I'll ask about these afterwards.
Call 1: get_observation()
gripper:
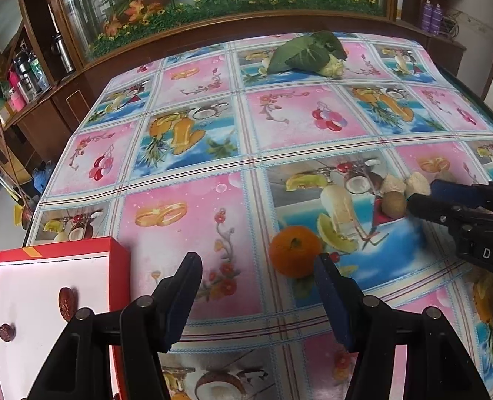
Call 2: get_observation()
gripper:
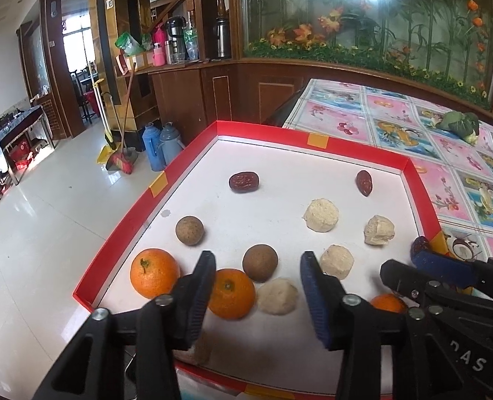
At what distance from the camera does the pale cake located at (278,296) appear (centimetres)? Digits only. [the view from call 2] 14.1
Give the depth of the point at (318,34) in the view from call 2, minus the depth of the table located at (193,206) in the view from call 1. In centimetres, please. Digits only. 82.6
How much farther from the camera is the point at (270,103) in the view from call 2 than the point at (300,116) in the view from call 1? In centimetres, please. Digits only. 112.0
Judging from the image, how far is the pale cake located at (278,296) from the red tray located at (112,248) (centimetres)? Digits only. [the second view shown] 12.7
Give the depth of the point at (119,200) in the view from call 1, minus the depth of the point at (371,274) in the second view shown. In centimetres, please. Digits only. 6.4
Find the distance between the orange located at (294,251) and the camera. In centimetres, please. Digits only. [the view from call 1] 13.5
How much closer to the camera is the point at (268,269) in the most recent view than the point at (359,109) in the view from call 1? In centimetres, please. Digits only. 10.6
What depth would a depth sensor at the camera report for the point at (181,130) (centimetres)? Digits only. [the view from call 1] 26.9
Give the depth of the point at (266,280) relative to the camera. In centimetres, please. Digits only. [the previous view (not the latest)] 15.4
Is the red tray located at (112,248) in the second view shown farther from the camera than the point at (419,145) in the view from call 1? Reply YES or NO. NO
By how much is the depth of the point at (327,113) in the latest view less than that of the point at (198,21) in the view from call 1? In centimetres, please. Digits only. 46.1
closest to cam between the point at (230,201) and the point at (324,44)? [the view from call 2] point at (230,201)
